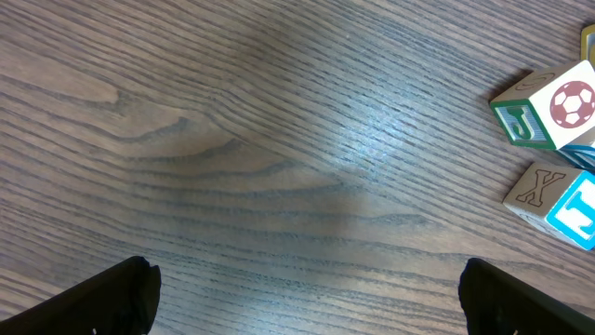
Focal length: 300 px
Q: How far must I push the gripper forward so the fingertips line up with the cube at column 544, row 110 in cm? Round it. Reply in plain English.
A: It's 6 cm.
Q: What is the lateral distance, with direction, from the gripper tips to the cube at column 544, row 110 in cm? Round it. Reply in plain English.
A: I'd say 11 cm to the right.
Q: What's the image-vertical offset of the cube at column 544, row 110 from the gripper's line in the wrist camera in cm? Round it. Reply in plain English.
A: Move 4 cm up.
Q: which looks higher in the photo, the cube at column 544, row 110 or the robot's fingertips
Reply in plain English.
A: The cube at column 544, row 110 is higher in the photo.
